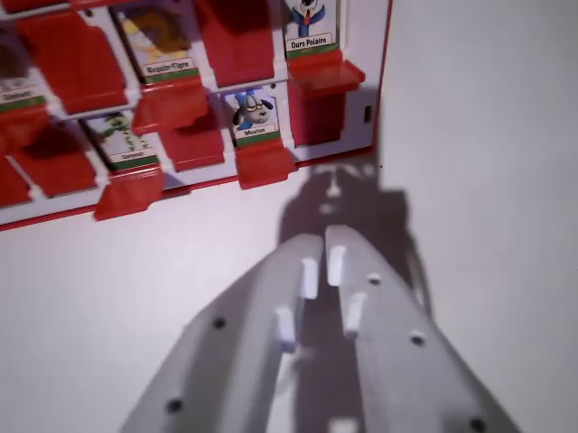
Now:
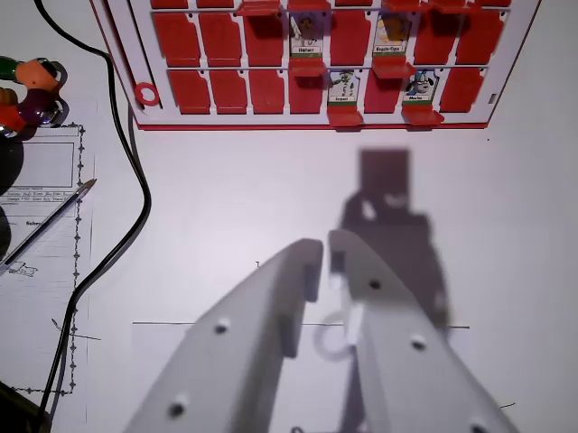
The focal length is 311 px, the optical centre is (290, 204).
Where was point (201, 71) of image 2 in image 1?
out of view
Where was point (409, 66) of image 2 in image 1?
[206, 92]
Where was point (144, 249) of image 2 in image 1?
out of view
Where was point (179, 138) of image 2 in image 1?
out of view
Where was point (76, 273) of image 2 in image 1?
out of view
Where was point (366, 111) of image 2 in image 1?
[178, 167]
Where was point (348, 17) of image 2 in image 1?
[49, 28]
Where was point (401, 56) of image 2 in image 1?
[192, 77]
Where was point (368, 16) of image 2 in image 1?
[90, 19]
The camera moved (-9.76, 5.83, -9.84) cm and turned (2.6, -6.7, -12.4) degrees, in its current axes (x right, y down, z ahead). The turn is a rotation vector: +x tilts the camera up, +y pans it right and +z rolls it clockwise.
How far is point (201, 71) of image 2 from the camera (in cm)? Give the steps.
Same point in image 1: out of view, so can't triangulate
Estimated depth ≈ 24.7 cm
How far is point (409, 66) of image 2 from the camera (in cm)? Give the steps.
Same point in image 1: (206, 92)
Lens distortion: small
Corrected for the turn = (206, 92) rotated by (-2.6, 6.7, 12.4) degrees = (268, 99)
Parallax in x = 268 - 409 = -141 px
Pixels from centre = 268 - 290 = -22 px
Depth = (focal length × move right - pixels from centre × move ahead) / parallax = (311 × (-9.76) - (-22) × (-9.84)) / (-141) = (-3035.36 - 216.48) / (-141) = -3251.84 / (-141) = 23.1 cm
